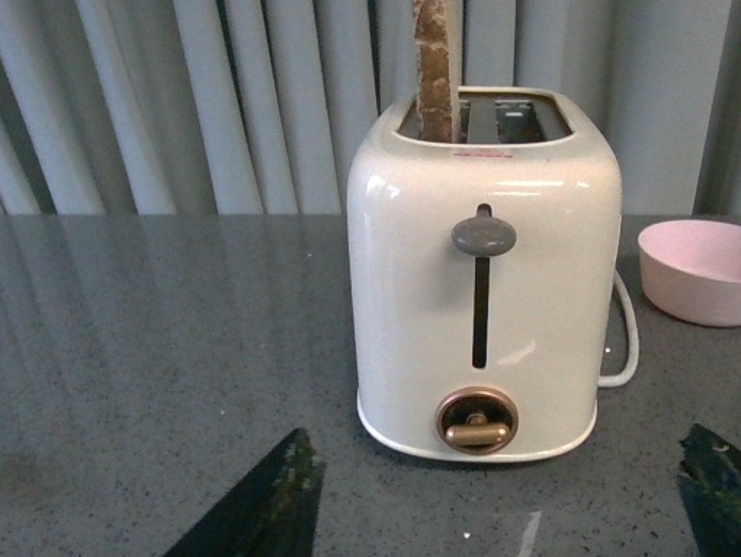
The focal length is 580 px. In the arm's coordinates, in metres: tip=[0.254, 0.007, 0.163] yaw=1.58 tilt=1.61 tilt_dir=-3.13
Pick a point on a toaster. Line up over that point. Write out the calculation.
Toaster: at (484, 237)
Going straight down, the gripper lands: below the image
Gap right in the image ≈ 0.009 m
Gap up in the image ≈ 0.113 m
Image right, in the arm's axes = (cos(yaw), sin(yaw)) = (cos(1.58), sin(1.58)) = (-0.009, 1.000)
Image up, in the arm's axes = (-sin(yaw), cos(yaw)) = (-1.000, -0.009)
Move = gap right * image right + gap up * image up = 0.009 * (-0.009, 1.000) + 0.113 * (-1.000, -0.009) = (-0.113, 0.008) m
Target = tip + move = (0.254, 0.007) + (-0.113, 0.008) = (0.141, 0.015) m
Length of the move = sqrt((-0.113)^2 + 0.008^2) = 0.113 m
Lined up to begin with (within 0.02 m)? 0.113 >= 0.02, so no
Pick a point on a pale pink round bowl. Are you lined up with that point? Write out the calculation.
Pale pink round bowl: at (711, 281)
Going straight down, the gripper lands: below the image
Gap right in the image ≈ 0.184 m
Gap up in the image ≈ 0.282 m
Image right, in the arm's axes = (cos(yaw), sin(yaw)) = (cos(1.58), sin(1.58)) = (-0.009, 1.000)
Image up, in the arm's axes = (-sin(yaw), cos(yaw)) = (-1.000, -0.009)
Move = gap right * image right + gap up * image up = 0.184 * (-0.009, 1.000) + 0.282 * (-1.000, -0.009) = (-0.284, 0.181) m
Target = tip + move = (0.254, 0.007) + (-0.284, 0.181) = (-0.030, 0.188) m
Length of the move = sqrt((-0.284)^2 + 0.181^2) = 0.337 m
Lined up (within 0.02 m)? 0.337 >= 0.02, so no
